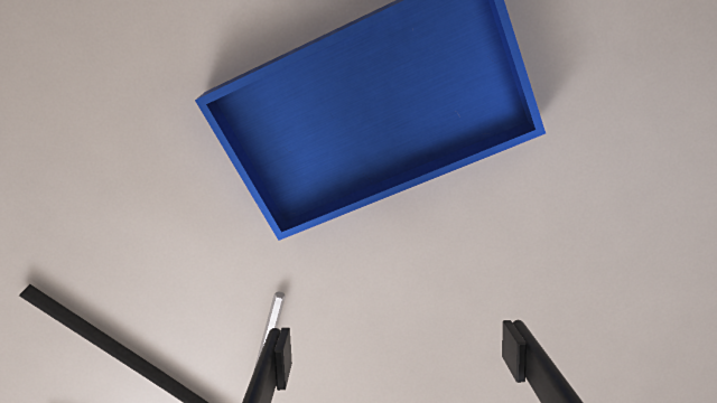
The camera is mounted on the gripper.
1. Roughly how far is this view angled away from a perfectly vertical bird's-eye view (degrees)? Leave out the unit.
25
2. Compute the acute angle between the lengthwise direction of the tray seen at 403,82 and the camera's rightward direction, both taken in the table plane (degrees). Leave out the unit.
25
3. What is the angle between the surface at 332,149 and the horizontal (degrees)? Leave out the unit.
0
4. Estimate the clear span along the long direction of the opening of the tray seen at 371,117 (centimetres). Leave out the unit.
9
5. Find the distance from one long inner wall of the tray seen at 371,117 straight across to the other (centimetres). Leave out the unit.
5
